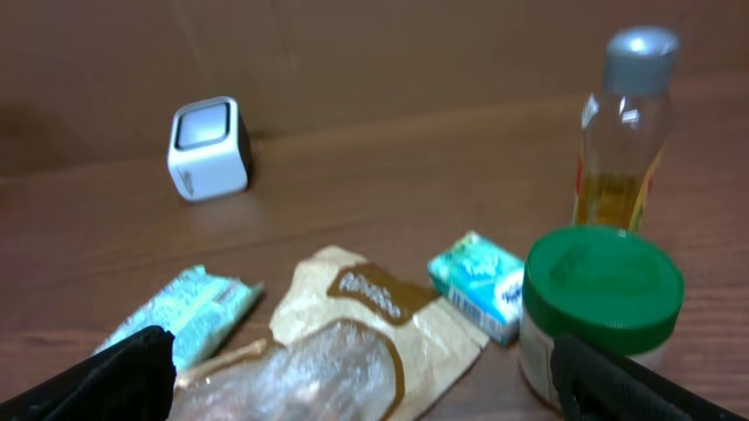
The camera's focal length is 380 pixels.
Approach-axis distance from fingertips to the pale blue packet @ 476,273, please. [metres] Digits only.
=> 0.153
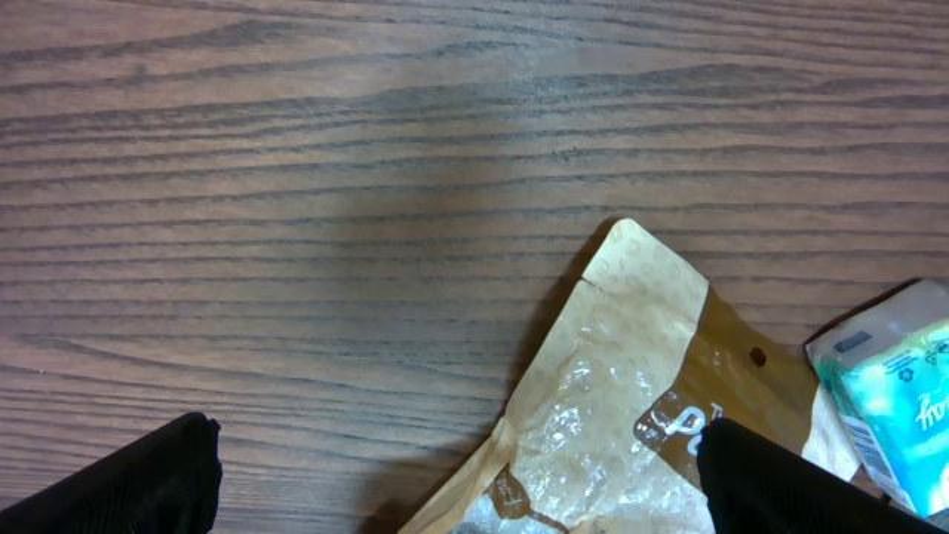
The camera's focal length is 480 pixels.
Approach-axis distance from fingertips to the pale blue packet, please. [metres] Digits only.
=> 0.066
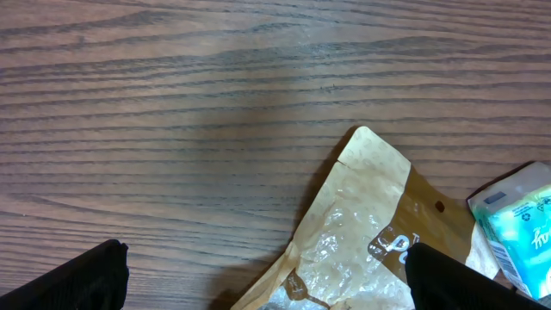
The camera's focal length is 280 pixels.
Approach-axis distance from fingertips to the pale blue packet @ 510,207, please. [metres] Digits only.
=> 0.066
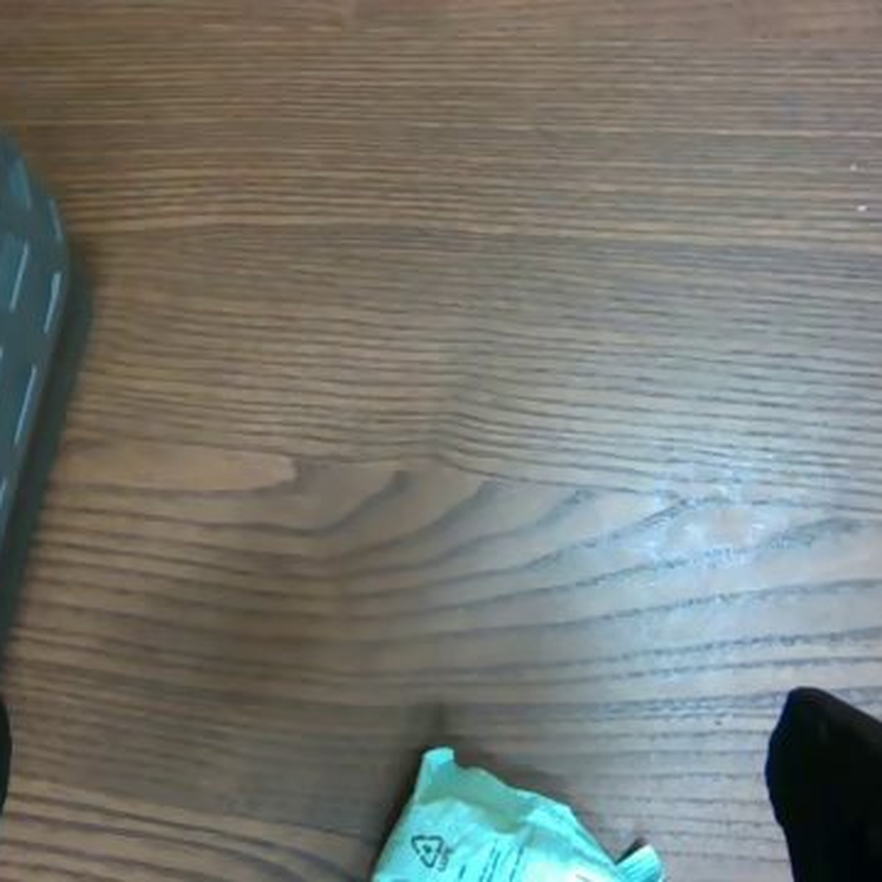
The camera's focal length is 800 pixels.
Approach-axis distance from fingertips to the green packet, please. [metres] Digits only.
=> 0.086
